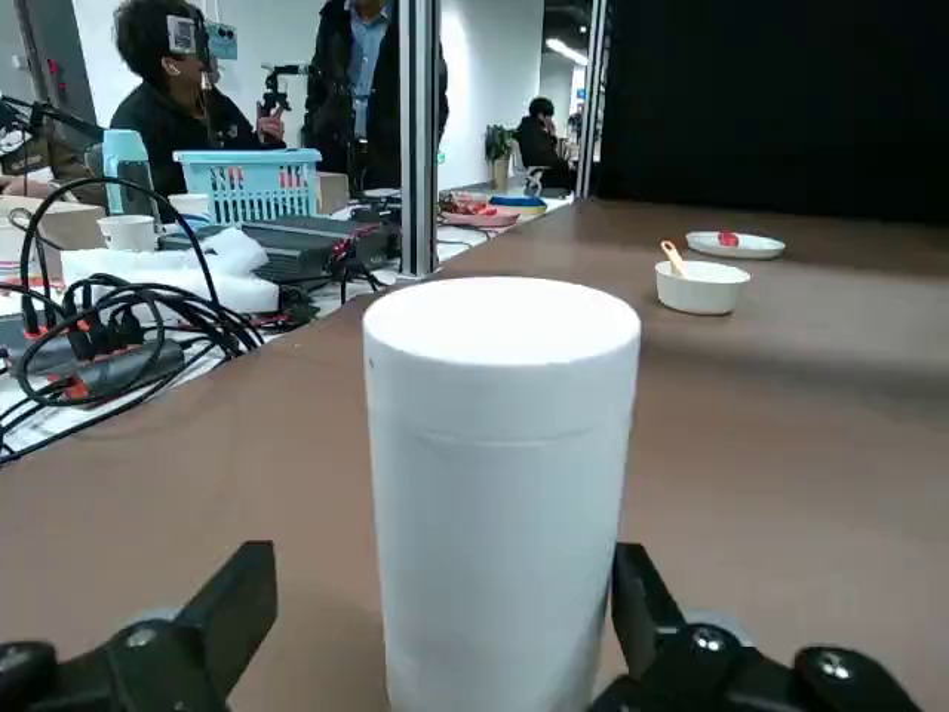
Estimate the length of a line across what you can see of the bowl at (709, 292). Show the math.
Actual size ≈ 10.2 cm
Edges: (657, 288), (742, 288)
Size in pixels = 742 − 657 = 85 px
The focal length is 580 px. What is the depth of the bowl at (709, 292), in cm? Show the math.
Distance from the camera = focal length × actual size ÷ size in pixels = 580 × 10.2 ÷ 85 = 69.6 cm
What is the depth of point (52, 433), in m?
0.42
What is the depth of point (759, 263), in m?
1.03
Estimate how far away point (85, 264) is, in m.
0.59
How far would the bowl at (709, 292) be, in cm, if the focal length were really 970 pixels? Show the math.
Distance from the camera = focal length × actual size ÷ size in pixels = 970 × 10.2 ÷ 85 = 116.4 cm
